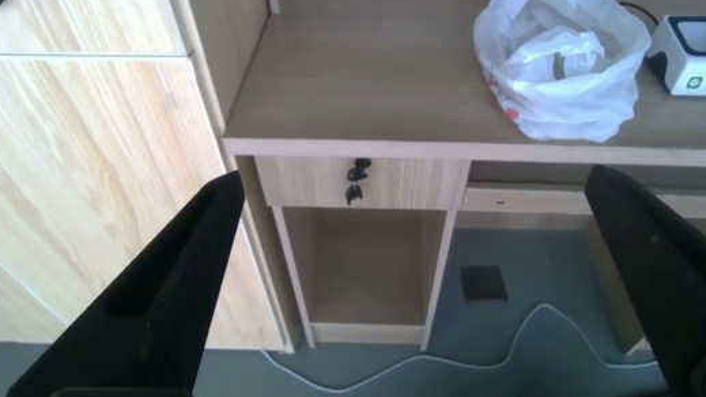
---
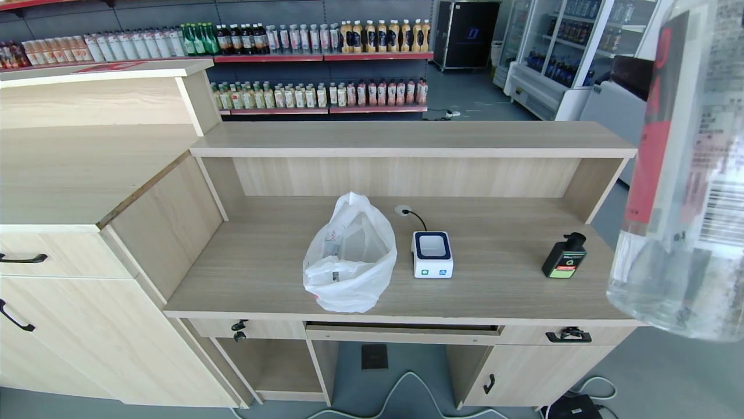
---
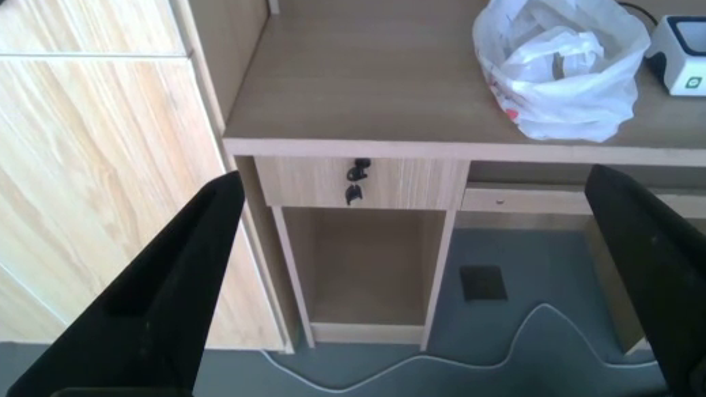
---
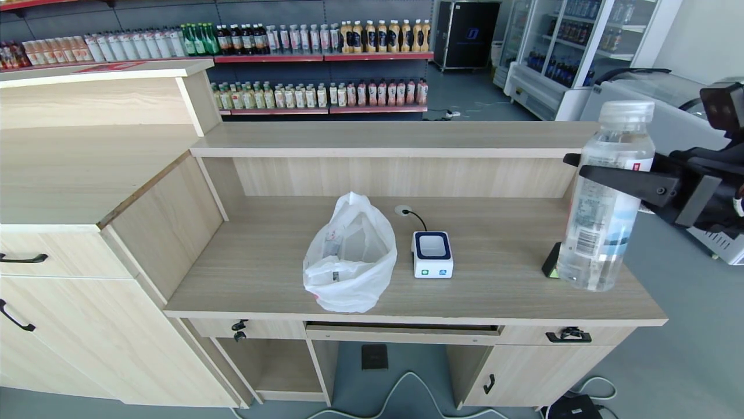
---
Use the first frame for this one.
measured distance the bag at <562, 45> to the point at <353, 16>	34.4 centimeters
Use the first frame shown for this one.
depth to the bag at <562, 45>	45.9 centimeters
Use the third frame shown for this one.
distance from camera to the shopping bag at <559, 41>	46.0 centimeters
